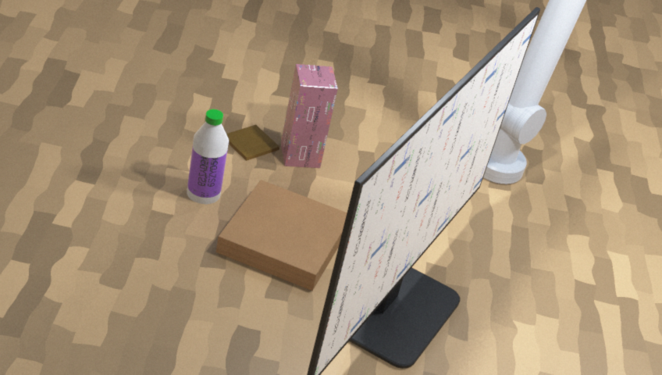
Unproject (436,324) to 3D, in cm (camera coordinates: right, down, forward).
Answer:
(17.5, 22.6, 179.6)

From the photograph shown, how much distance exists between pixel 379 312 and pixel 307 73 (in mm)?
474

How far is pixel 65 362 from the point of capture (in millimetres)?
1606

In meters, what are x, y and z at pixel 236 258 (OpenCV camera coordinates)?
(-0.161, 0.120, 1.840)

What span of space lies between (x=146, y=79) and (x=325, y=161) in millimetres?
416

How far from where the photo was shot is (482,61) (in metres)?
1.59

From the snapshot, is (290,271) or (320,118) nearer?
(290,271)

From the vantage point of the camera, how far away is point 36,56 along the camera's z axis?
7.232 ft

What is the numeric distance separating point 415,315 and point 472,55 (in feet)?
2.97

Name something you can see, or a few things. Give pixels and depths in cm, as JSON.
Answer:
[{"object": "bottle", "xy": [208, 160], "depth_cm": 188.1}]

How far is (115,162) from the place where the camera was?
1987 millimetres

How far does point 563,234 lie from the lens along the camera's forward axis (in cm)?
206.1

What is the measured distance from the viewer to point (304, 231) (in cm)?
187.5

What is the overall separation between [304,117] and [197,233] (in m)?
0.30

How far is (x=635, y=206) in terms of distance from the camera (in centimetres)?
217.4

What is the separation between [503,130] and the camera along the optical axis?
2.10 metres

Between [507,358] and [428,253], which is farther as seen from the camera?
[428,253]

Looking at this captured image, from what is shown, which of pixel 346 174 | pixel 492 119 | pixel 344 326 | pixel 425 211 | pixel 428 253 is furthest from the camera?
pixel 346 174
